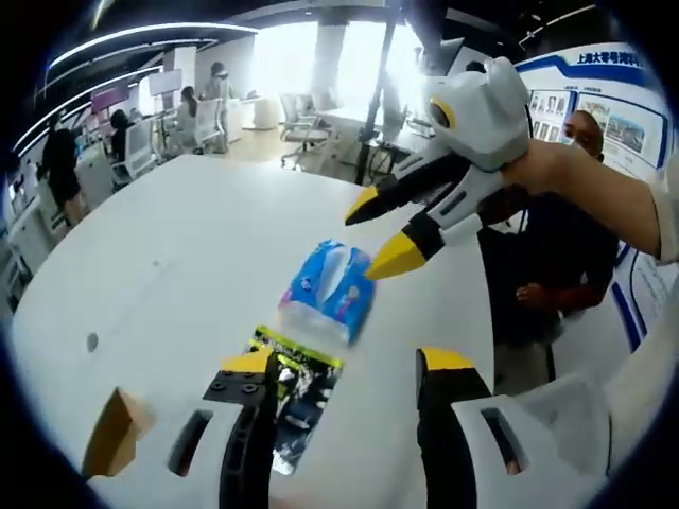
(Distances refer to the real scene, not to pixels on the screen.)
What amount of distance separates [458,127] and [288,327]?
0.287 m

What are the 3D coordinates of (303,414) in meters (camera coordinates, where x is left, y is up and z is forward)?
(0.048, -0.177, 0.196)

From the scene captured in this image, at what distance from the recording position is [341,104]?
3126 millimetres

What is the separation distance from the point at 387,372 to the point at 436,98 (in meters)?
0.287

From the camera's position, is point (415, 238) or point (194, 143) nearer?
point (415, 238)

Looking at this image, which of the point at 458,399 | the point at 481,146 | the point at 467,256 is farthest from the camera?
the point at 467,256

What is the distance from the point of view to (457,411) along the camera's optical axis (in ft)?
0.179

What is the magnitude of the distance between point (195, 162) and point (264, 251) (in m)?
0.627

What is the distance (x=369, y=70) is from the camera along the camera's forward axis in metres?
3.184

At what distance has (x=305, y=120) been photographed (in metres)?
2.431

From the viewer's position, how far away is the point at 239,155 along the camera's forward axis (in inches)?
108.45

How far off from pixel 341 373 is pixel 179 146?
3153 millimetres

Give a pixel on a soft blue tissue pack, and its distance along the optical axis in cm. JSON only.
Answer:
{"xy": [329, 288], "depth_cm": 26.7}

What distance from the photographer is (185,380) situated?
0.617ft

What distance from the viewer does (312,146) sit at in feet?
8.653

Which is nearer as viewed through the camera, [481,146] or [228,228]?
[481,146]

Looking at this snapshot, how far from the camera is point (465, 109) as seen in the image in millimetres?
109

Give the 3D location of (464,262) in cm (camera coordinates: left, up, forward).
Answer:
(-24.7, -2.1, 43.0)
